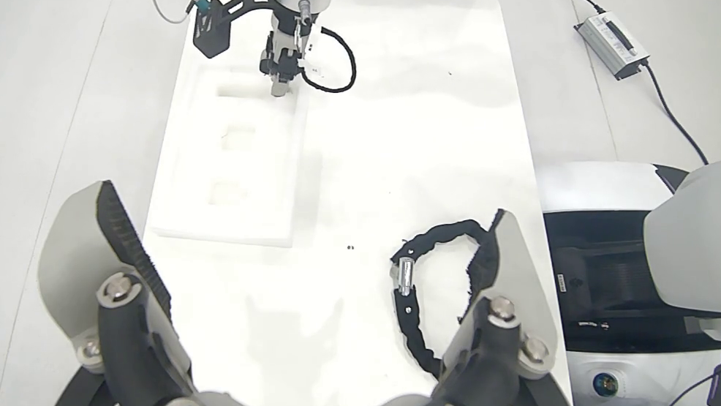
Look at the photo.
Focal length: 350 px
**Question:** Would you say the power adapter @ <605, 34> is wider than 0.1 metres?
**Answer:** Yes

